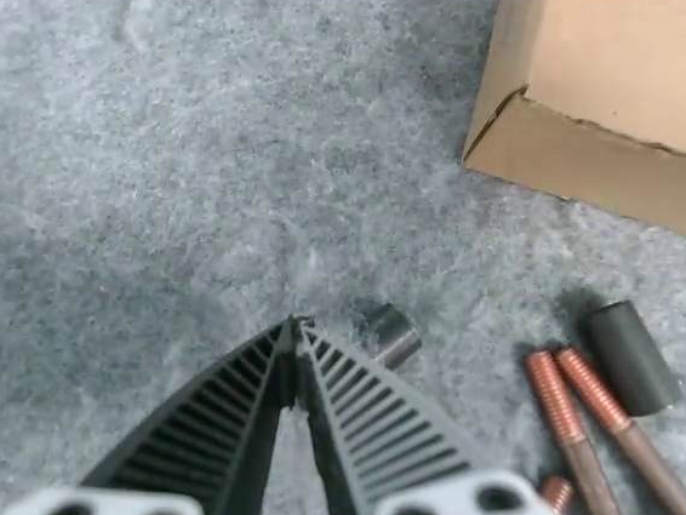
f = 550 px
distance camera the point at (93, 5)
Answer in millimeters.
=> About 196mm.
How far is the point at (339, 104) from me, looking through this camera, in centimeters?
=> I'd say 19.2cm.
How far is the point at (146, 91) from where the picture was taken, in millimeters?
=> I'd estimate 189mm.
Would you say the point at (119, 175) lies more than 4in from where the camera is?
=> yes
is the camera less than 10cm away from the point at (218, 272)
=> no
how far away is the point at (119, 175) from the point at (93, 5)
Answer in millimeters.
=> That's roughly 68mm.
